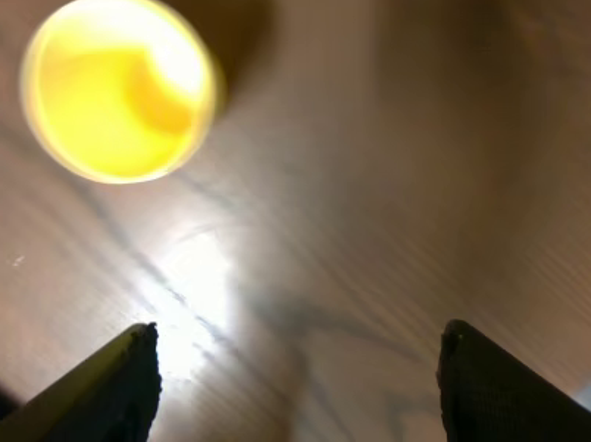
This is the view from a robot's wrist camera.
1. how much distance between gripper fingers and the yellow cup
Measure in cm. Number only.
21.2
